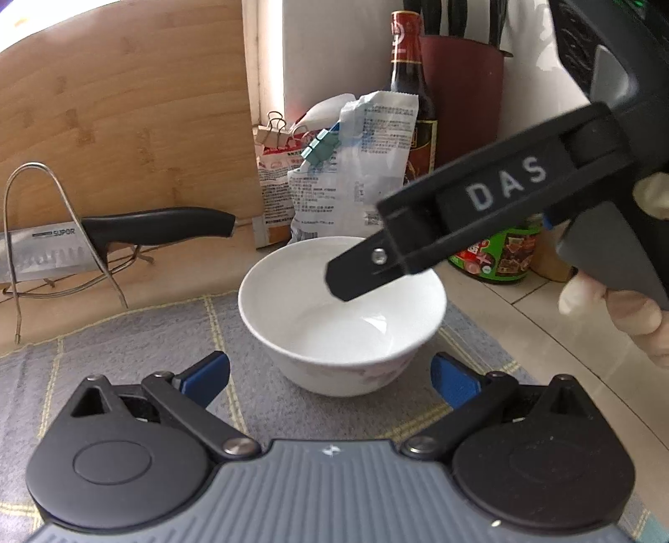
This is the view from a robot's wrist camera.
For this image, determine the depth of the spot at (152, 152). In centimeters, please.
21.2 cm

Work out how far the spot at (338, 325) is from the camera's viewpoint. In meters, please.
0.209 m

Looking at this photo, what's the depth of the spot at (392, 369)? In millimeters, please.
143 mm

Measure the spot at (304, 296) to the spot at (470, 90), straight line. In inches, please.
11.2 in

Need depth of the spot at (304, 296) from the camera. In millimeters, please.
208 mm

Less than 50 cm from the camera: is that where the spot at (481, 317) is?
yes

